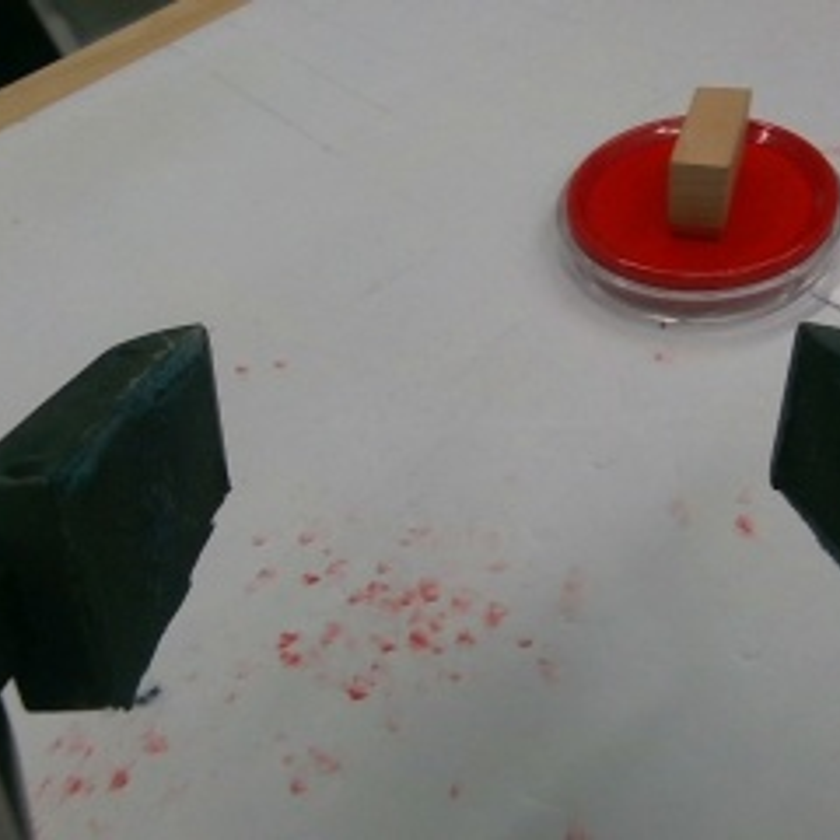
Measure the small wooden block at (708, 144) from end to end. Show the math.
Actual size ~ 4.1 cm
Edge pixels: (691, 232), (720, 87)
Apparent size = sqrt((720 - 691)**2 + (232 - 87)**2) = 148 px
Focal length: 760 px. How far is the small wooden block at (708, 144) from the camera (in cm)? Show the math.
Distance = focal length * actual size / apparent size = 760 * 4.1 / 148 = 21.1 cm
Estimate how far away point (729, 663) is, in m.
0.151
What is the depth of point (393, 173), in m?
0.275
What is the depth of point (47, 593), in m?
0.070
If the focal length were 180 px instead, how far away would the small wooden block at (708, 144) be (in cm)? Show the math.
Distance = focal length * actual size / apparent size = 180 * 4.1 / 148 = 5.0 cm
